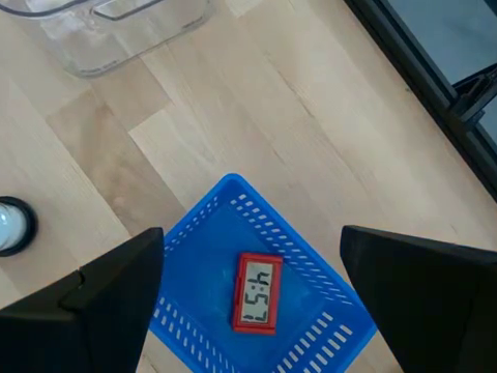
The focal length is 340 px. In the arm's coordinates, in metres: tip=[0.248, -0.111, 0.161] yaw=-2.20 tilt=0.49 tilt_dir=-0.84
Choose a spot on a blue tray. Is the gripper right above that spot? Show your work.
Blue tray: at (205, 207)
Spot straight below the gripper: (214, 233)
Offset right in the image ≈ -0.011 m
Offset up in the image ≈ 0.020 m
Image right, in the arm's axes = (cos(yaw), sin(yaw)) = (cos(-2.20), sin(-2.20)) = (-0.589, -0.808)
Image up, in the arm's axes = (-sin(yaw), cos(yaw)) = (0.808, -0.589)
Move = offset right × image right + offset up × image up = -0.011 × (-0.589, -0.808) + 0.020 × (0.808, -0.589) = (0.023, -0.003) m
Goal = tip + move = (0.248, -0.111) + (0.023, -0.003) = (0.271, -0.114) m
Length of the move = √(0.023² + (-0.003)²) = 0.023 m
Lined up (within 0.02 m)? 0.023 ≥ 0.02, so no
